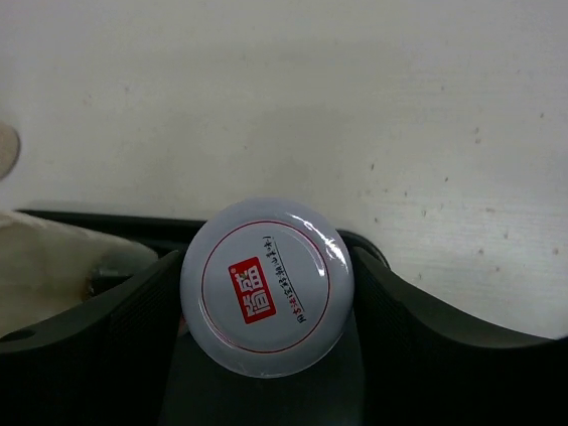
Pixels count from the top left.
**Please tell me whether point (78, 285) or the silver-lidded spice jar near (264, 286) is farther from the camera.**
point (78, 285)

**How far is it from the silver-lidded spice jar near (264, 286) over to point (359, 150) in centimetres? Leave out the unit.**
19.2

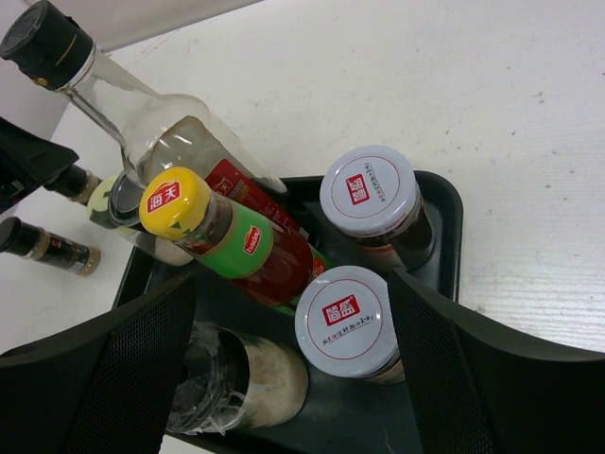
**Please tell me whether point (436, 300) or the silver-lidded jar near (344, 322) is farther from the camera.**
silver-lidded jar near (344, 322)

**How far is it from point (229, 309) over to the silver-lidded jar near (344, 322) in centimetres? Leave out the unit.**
18.2

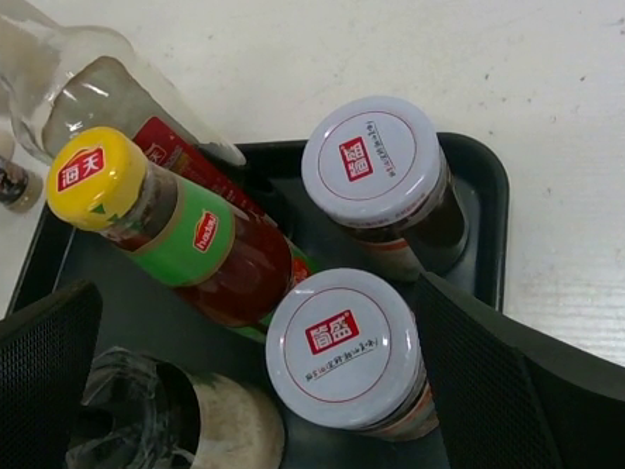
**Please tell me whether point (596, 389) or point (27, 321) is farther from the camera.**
point (27, 321)

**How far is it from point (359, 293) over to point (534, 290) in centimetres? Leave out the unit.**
11.8

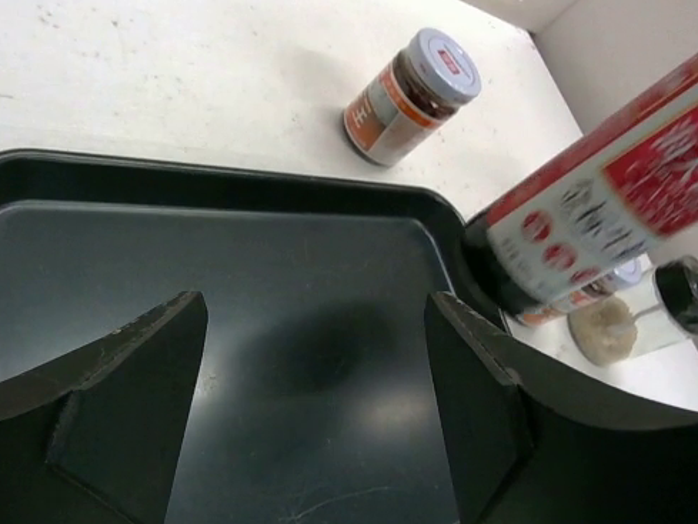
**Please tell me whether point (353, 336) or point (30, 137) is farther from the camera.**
point (353, 336)

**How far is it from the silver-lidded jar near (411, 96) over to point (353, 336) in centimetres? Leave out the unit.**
17.3

